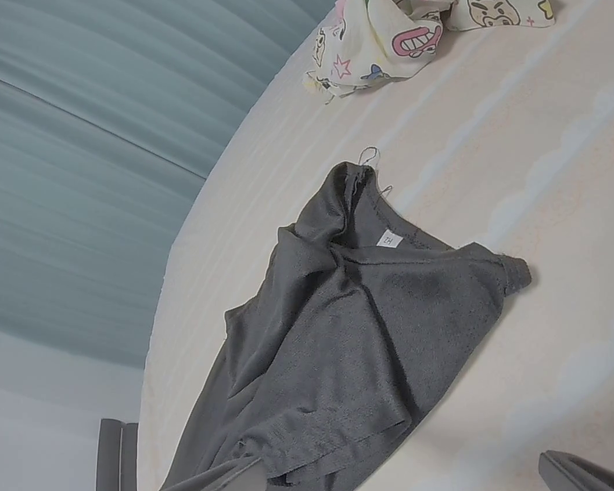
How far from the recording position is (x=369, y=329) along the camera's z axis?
0.484 ft

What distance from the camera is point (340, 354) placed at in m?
0.156

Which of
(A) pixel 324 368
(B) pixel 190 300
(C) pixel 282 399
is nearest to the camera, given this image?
(A) pixel 324 368

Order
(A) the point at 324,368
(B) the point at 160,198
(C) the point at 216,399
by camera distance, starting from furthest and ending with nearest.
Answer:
(B) the point at 160,198 > (C) the point at 216,399 > (A) the point at 324,368

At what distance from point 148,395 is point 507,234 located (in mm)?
936

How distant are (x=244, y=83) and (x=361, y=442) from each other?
1.692 meters

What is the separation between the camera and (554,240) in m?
0.098

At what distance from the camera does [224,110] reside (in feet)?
5.109

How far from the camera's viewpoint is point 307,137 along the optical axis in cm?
43.2

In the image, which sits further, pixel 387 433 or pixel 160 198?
pixel 160 198

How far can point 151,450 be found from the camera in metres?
0.565

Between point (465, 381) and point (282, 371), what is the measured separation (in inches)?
4.91

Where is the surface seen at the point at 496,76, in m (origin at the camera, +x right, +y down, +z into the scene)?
(0.123, -0.127, 0.177)

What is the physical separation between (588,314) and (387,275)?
0.335 feet

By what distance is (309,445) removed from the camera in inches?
5.66

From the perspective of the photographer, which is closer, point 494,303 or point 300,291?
point 494,303

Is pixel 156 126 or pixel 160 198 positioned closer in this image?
pixel 156 126

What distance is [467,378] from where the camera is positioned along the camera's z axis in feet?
0.343

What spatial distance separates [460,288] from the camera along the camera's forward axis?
0.378 ft

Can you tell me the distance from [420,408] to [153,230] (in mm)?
1941

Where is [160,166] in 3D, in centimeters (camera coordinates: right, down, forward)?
(-79.0, -43.3, 162.9)

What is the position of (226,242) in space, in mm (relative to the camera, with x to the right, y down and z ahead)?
(-140, -7, 545)

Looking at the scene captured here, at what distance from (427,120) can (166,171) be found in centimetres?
169.3
